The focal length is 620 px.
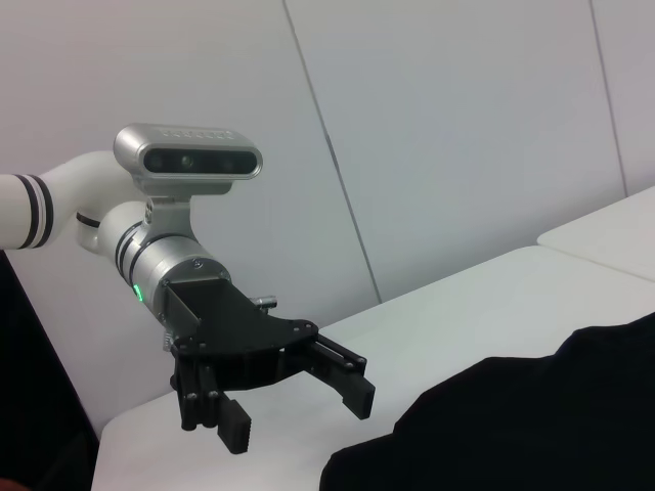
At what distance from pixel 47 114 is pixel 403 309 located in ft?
1.617

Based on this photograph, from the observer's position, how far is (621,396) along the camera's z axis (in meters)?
0.475

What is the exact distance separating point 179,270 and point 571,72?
0.664 metres

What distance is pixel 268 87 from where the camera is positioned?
2.609 ft

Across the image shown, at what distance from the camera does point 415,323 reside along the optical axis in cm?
73.6

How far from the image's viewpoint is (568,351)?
1.846ft

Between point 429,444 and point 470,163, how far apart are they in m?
0.482

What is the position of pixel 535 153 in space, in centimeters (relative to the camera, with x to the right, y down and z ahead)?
(28.9, -13.3, 89.2)

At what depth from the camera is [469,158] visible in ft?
2.871

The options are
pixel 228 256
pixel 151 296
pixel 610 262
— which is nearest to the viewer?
pixel 151 296

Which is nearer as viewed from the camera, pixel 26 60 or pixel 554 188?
pixel 26 60

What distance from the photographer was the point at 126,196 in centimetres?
54.3

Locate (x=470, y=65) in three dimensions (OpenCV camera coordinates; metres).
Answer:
(0.183, -0.244, 0.840)

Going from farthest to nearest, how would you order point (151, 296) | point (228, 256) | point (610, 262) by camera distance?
1. point (228, 256)
2. point (610, 262)
3. point (151, 296)

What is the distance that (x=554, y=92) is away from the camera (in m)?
0.873

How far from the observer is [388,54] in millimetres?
814

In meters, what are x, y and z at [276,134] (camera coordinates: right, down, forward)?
(-0.075, -0.148, 0.813)

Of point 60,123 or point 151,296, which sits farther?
point 60,123

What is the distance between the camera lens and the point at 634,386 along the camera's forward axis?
48.3cm

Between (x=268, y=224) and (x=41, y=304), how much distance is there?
0.304 m

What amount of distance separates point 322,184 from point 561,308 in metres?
0.350

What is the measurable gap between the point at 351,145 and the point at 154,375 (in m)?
0.410

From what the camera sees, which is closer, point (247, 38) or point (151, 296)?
point (151, 296)
